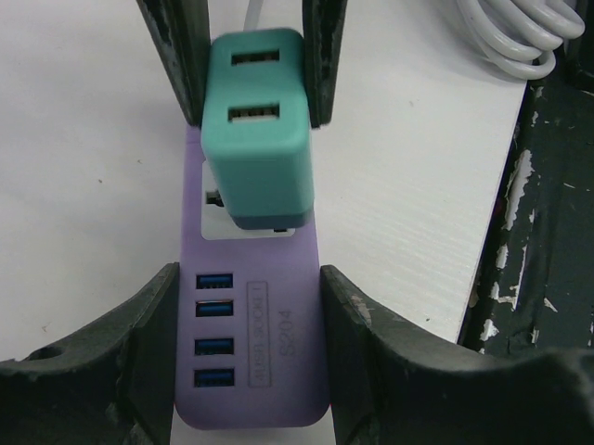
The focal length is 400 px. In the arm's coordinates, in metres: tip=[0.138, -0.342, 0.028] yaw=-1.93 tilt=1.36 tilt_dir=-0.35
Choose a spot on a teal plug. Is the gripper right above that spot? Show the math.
Teal plug: pixel (255, 139)
Spot straight below the gripper: (255, 274)
Offset right in the picture ≈ 0.003 m
Offset up in the picture ≈ 0.006 m
Picture right, in the arm's axes = (cos(yaw), sin(yaw)) = (cos(-1.93), sin(-1.93)) = (-0.352, -0.936)
Picture up, in the arm's axes = (-sin(yaw), cos(yaw)) = (0.936, -0.352)
Move = offset right × picture right + offset up × picture up = 0.003 × (-0.352, -0.936) + 0.006 × (0.936, -0.352) = (0.005, -0.005) m
Target = tip + move = (0.138, -0.342) + (0.005, -0.005) = (0.143, -0.347) m
Length of the move = √(0.005² + (-0.005)²) = 0.007 m
Lined up (within 0.02 m)? 0.007 < 0.02, so yes
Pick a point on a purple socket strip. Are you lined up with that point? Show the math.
Purple socket strip: pixel (251, 371)
Spot straight below the gripper: (255, 274)
Offset right in the picture ≈ -0.001 m
Offset up in the picture ≈ -0.037 m
Picture right, in the arm's axes = (cos(yaw), sin(yaw)) = (cos(-1.93), sin(-1.93)) = (-0.352, -0.936)
Picture up, in the arm's axes = (-sin(yaw), cos(yaw)) = (0.936, -0.352)
Move = offset right × picture right + offset up × picture up = -0.001 × (-0.352, -0.936) + (-0.037) × (0.936, -0.352) = (-0.034, 0.014) m
Target = tip + move = (0.138, -0.342) + (-0.034, 0.014) = (0.104, -0.328) m
Length of the move = √((-0.034)² + 0.014²) = 0.037 m
Lined up (within 0.02 m)? 0.037 ≥ 0.02, so no
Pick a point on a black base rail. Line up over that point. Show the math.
Black base rail: pixel (575, 232)
Spot straight below the gripper: (255, 274)
Offset right in the picture ≈ 0.141 m
Offset up in the picture ≈ 0.024 m
Picture right, in the arm's axes = (cos(yaw), sin(yaw)) = (cos(-1.93), sin(-1.93)) = (-0.352, -0.936)
Picture up, in the arm's axes = (-sin(yaw), cos(yaw)) = (0.936, -0.352)
Move = offset right × picture right + offset up × picture up = 0.141 × (-0.352, -0.936) + 0.024 × (0.936, -0.352) = (-0.027, -0.140) m
Target = tip + move = (0.138, -0.342) + (-0.027, -0.140) = (0.111, -0.482) m
Length of the move = √((-0.027)² + (-0.140)²) = 0.143 m
Lined up to begin with (within 0.02 m)? 0.143 ≥ 0.02, so no
